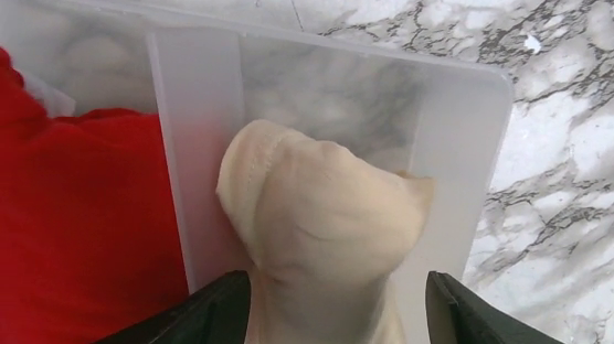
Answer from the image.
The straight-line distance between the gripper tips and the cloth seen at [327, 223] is 1.0 inches.
